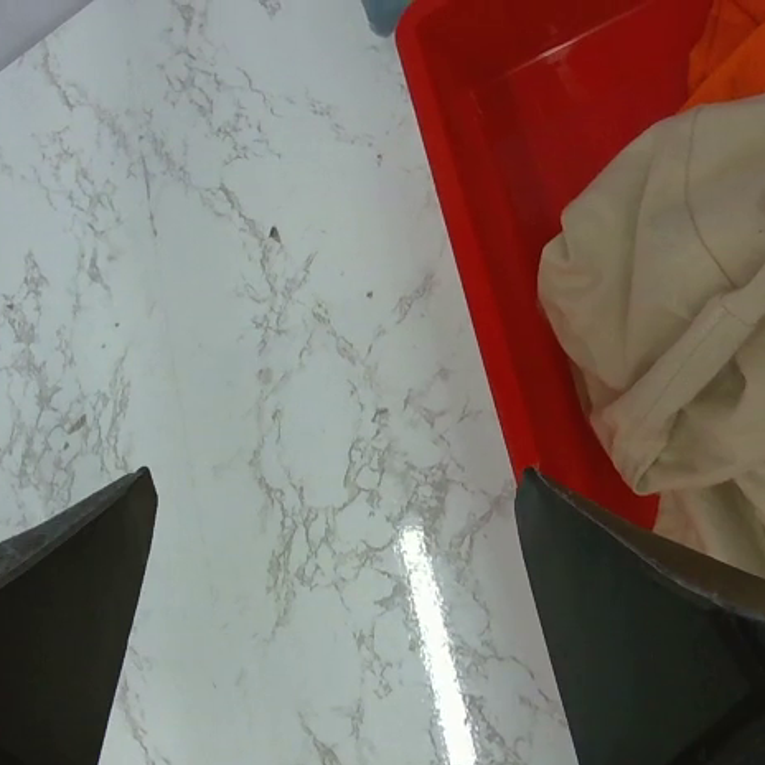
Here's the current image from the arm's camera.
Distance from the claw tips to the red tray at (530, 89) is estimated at 0.348 m.
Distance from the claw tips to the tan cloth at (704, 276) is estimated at 0.195 m.
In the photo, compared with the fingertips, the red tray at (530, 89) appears higher.
